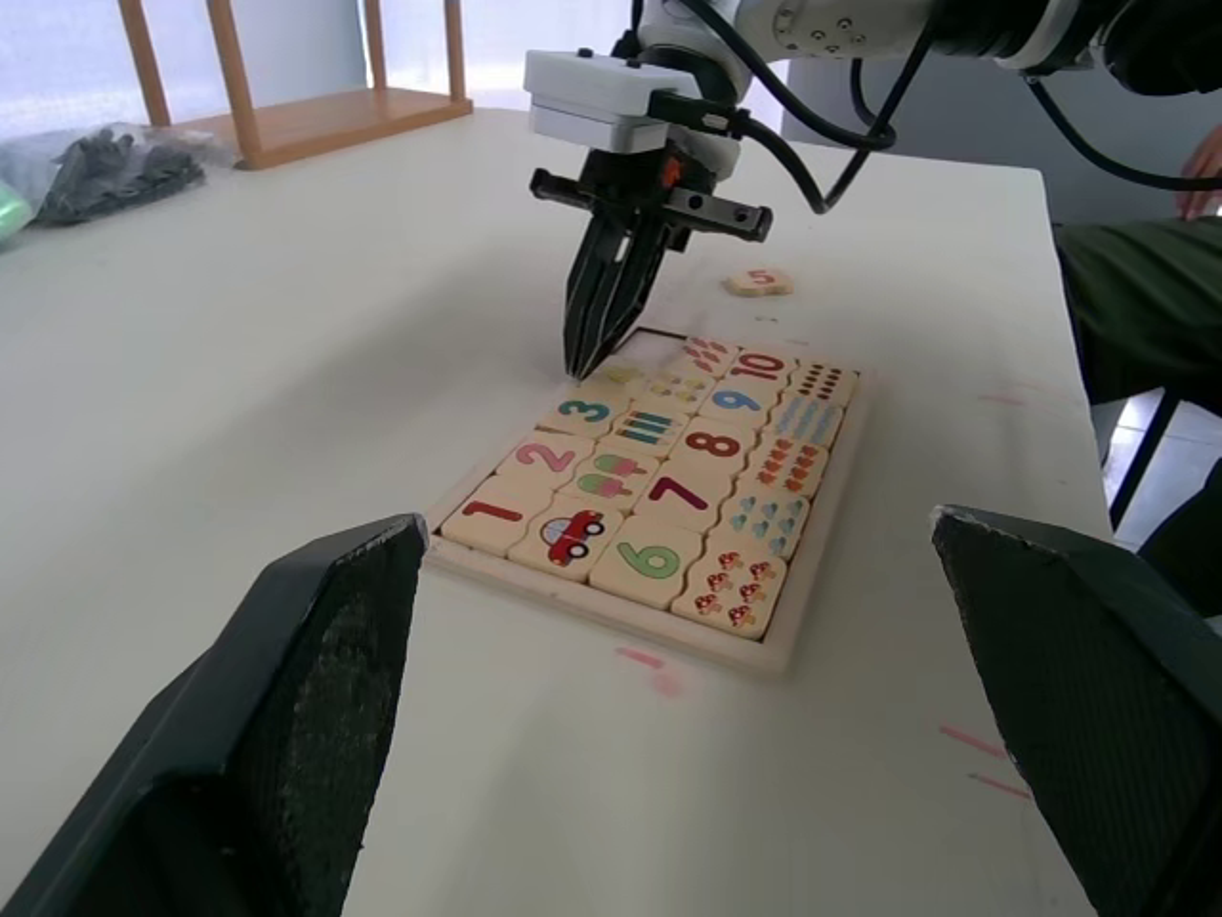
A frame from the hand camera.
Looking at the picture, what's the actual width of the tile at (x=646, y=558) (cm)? 2.6 cm
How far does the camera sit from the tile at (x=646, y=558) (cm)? 24.1 cm
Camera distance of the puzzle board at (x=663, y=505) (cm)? 26.4 cm
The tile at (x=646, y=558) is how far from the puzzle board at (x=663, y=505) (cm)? 2.9 cm
